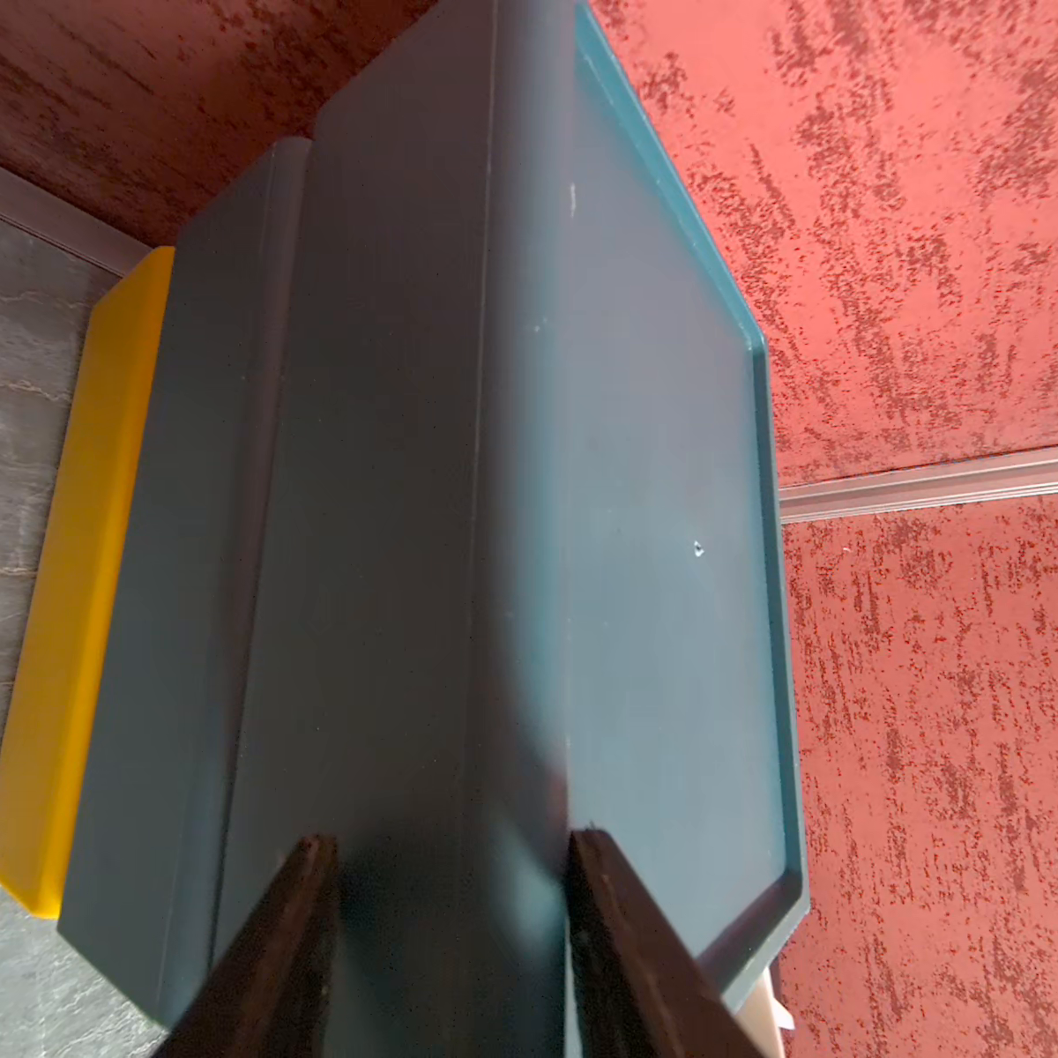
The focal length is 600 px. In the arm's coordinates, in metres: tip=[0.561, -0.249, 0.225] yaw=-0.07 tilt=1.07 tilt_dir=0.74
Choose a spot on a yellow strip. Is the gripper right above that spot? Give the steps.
Yellow strip: pixel (22, 853)
Where the gripper would land: (454, 860)
Error right in the picture ≈ -0.011 m
Error up in the picture ≈ -0.022 m
Picture right, in the arm's axes = (cos(yaw), sin(yaw)) = (cos(-0.07), sin(-0.07)) = (0.998, -0.070)
Picture up, in the arm's axes = (-sin(yaw), cos(yaw)) = (0.070, 0.998)
Move = error right * picture right + error up * picture up = -0.011 * (0.998, -0.070) + (-0.022) * (0.070, 0.998) = (-0.013, -0.021) m
Target = tip + move = (0.561, -0.249) + (-0.013, -0.021) = (0.548, -0.270) m
Distance to move = sqrt((-0.013)^2 + (-0.021)^2) = 0.025 m
Lined up (within 0.02 m)? 0.025 >= 0.02, so no
